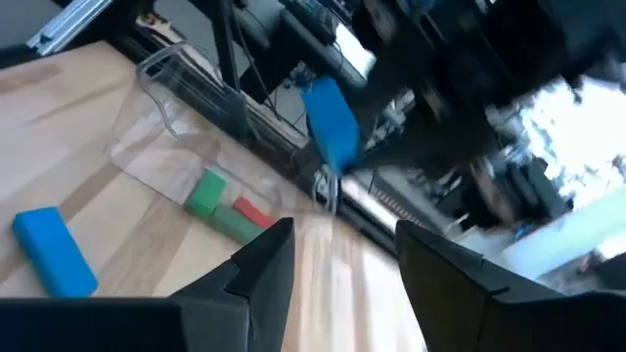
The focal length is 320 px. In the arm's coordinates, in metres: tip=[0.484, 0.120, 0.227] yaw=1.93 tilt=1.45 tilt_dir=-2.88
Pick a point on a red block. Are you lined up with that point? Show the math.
Red block: pixel (245, 206)
Going straight down, the gripper lands: below the picture
Error right in the picture: about 0.030 m
Error up in the picture: about 0.256 m
Picture right, in the arm's axes = (cos(yaw), sin(yaw)) = (cos(1.93), sin(1.93)) = (-0.352, 0.936)
Picture up, in the arm's axes = (-sin(yaw), cos(yaw)) = (-0.936, -0.352)
Move = error right * picture right + error up * picture up = 0.030 * (-0.352, 0.936) + 0.256 * (-0.936, -0.352) = (-0.250, -0.062) m
New position = tip + move = (0.484, 0.120) + (-0.250, -0.062) = (0.234, 0.058) m
Length of the move = sqrt((-0.250)^2 + (-0.062)^2) = 0.258 m
Lined up (within 0.02 m)? 0.258 >= 0.02, so no
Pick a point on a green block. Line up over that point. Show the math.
Green block: pixel (201, 203)
Going straight down, the gripper lands: below the picture
Error right in the picture: about -0.021 m
Error up in the picture: about 0.214 m
Picture right, in the arm's axes = (cos(yaw), sin(yaw)) = (cos(1.93), sin(1.93)) = (-0.352, 0.936)
Picture up, in the arm's axes = (-sin(yaw), cos(yaw)) = (-0.936, -0.352)
Move = error right * picture right + error up * picture up = -0.021 * (-0.352, 0.936) + 0.214 * (-0.936, -0.352) = (-0.193, -0.095) m
New position = tip + move = (0.484, 0.120) + (-0.193, -0.095) = (0.291, 0.025) m
Length of the move = sqrt((-0.193)^2 + (-0.095)^2) = 0.215 m
Lined up before the move (within 0.02 m)? 0.215 >= 0.02, so no
